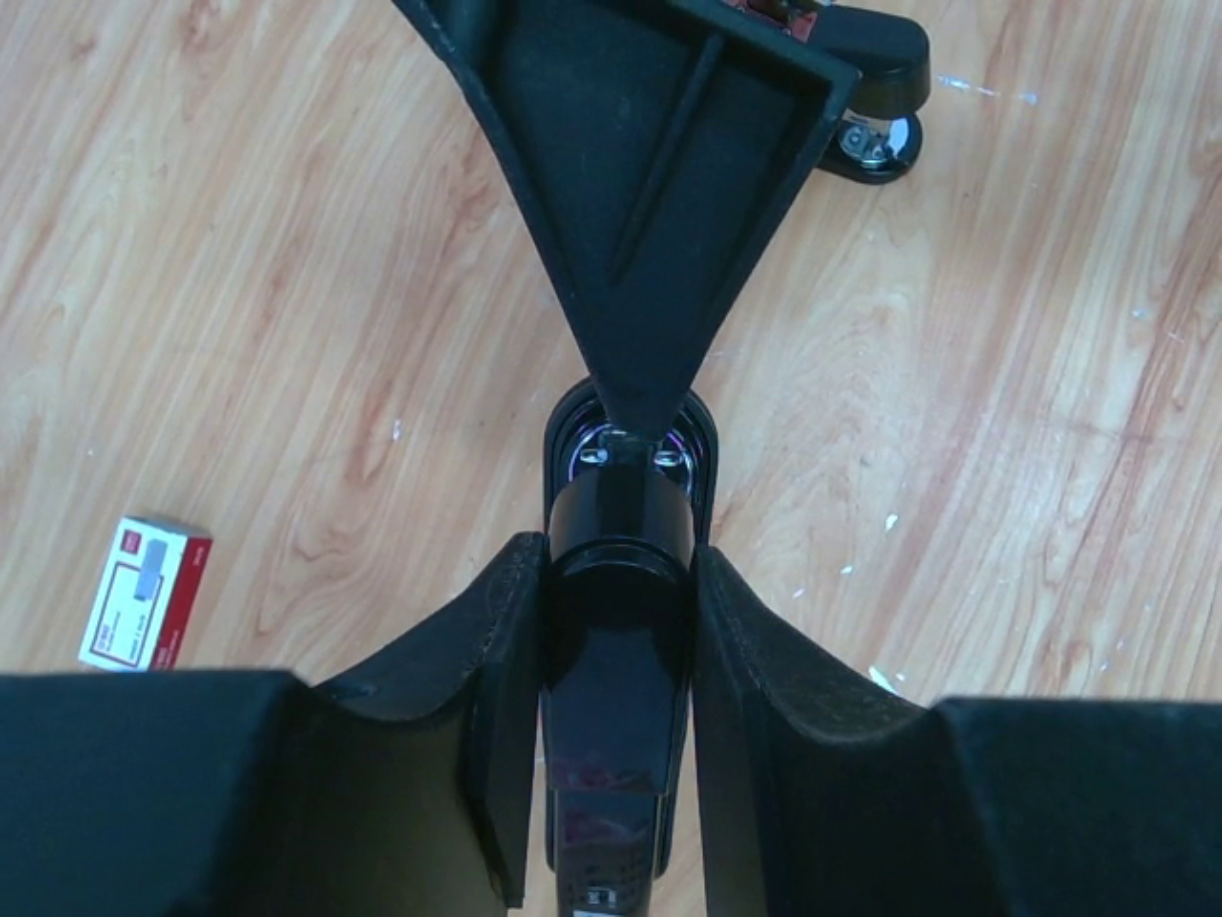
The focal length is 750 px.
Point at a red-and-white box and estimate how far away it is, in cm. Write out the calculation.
Pixel: (159, 558)
Opposite edges: (101, 583), (189, 611)
Apparent span = sqrt((189 - 101)^2 + (611 - 583)^2) = 92 px
Real span ≈ 4.1 cm
Distance from the camera = focal length * real span / apparent span = 750 * 4.1 / 92 = 33.4 cm
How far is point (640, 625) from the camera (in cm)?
9.9
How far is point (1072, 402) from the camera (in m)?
0.293
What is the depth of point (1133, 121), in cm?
30.3
